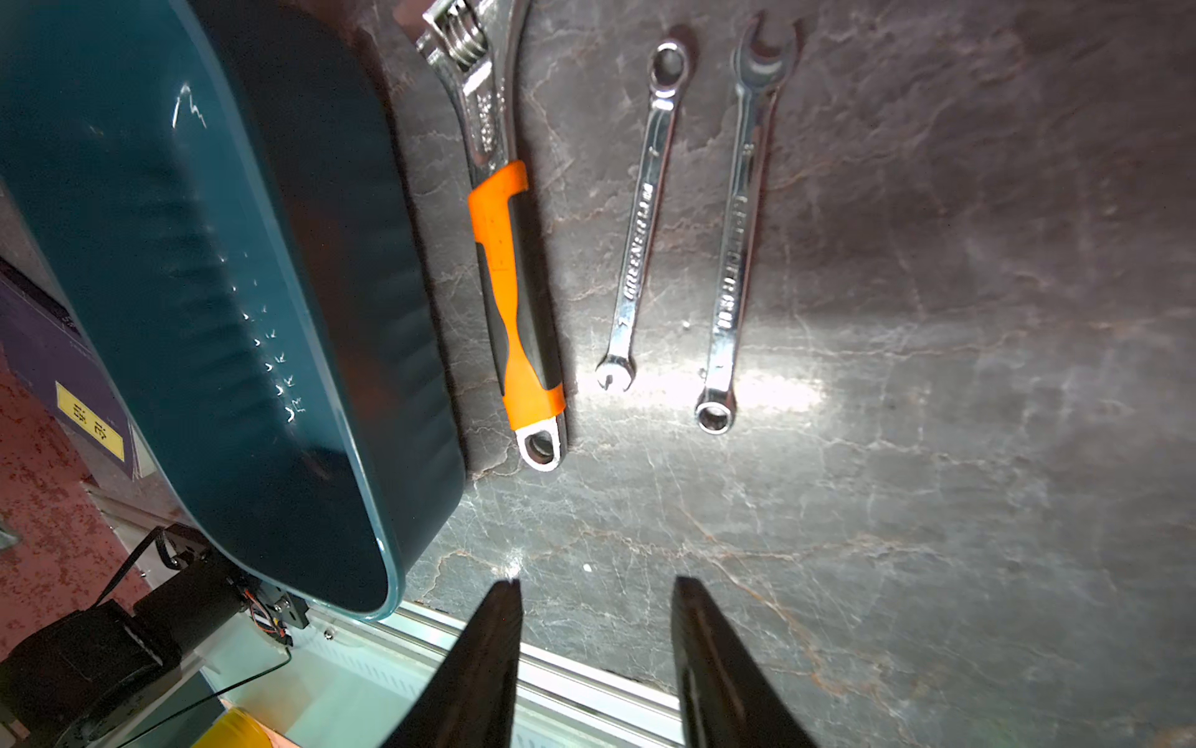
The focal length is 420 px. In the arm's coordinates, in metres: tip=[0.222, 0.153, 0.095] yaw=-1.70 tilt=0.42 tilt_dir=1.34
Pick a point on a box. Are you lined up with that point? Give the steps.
Box: pixel (226, 259)
Spot straight below the gripper: (681, 416)
Error right in the picture ≈ -0.256 m
Error up in the picture ≈ 0.041 m
Picture right, in the arm's axes = (cos(yaw), sin(yaw)) = (cos(-1.70), sin(-1.70)) = (-0.129, -0.992)
Picture up, in the arm's axes = (-sin(yaw), cos(yaw)) = (0.992, -0.129)
Move = error right × picture right + error up × picture up = -0.256 × (-0.129, -0.992) + 0.041 × (0.992, -0.129) = (0.074, 0.249) m
Goal = tip + move = (0.222, 0.153) + (0.074, 0.249) = (0.296, 0.402) m
Distance to move = √(0.074² + 0.249²) = 0.260 m
Lined up (within 0.02 m)? 0.260 ≥ 0.02, so no
